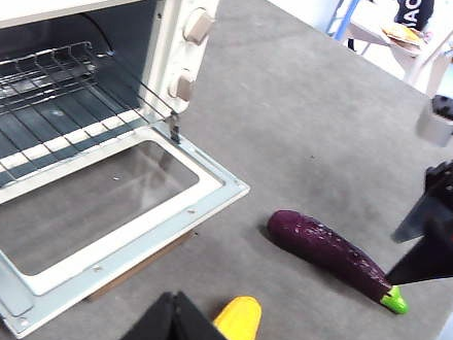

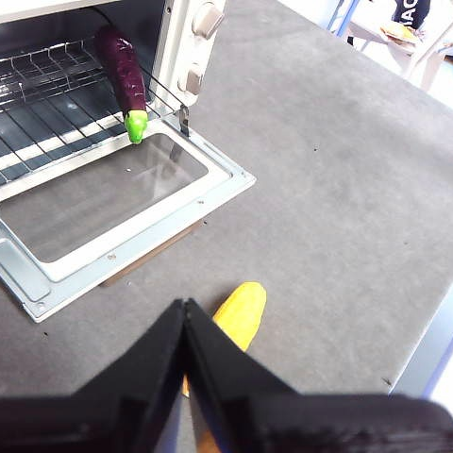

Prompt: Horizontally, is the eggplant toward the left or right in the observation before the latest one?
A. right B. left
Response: A. right

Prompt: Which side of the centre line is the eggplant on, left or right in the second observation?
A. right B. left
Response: B. left

